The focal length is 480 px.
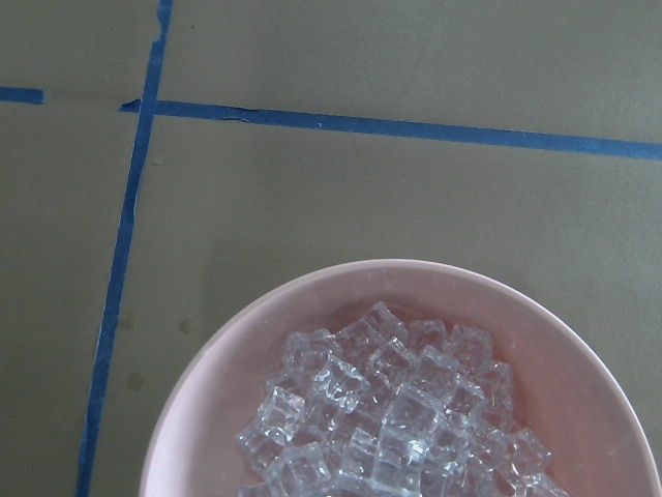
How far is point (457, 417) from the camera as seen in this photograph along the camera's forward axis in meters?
0.238

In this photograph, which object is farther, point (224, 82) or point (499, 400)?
point (224, 82)

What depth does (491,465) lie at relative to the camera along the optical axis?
239 mm

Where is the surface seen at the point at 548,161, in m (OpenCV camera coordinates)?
(0.135, -0.054, 0.299)

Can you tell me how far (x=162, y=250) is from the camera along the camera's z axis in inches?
11.92

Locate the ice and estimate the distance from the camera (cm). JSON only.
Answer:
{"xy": [393, 415], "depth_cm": 23.8}

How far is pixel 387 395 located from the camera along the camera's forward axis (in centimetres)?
24.2

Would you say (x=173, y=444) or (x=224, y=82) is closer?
(x=173, y=444)

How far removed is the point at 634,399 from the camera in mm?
279

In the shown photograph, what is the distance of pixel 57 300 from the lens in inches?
11.88

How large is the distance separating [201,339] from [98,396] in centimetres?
7.1

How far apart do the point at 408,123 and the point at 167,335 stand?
202 millimetres

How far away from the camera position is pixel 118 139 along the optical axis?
31.3 centimetres

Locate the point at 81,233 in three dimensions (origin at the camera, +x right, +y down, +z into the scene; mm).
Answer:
(-161, -9, 307)

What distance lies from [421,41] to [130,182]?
8.25 inches

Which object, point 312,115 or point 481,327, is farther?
point 312,115

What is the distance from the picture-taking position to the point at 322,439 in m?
0.239

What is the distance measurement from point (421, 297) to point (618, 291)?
142mm
